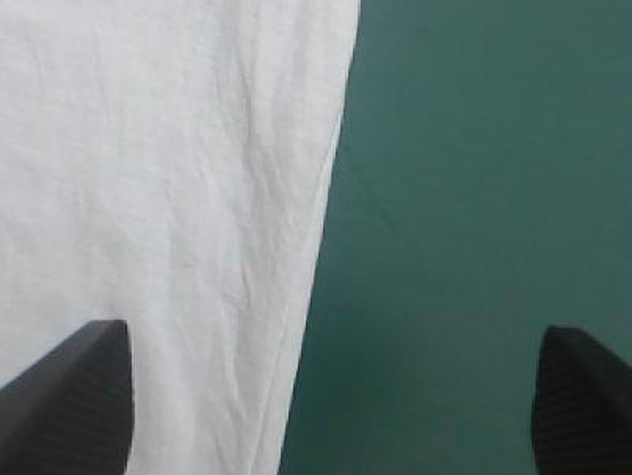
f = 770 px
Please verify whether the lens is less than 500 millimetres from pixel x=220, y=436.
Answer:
Yes
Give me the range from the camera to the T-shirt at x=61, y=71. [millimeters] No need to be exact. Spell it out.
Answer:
Two hundred fifty-nine millimetres
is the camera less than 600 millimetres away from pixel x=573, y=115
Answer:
Yes
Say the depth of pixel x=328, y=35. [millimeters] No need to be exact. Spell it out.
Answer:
Two hundred seventy-one millimetres
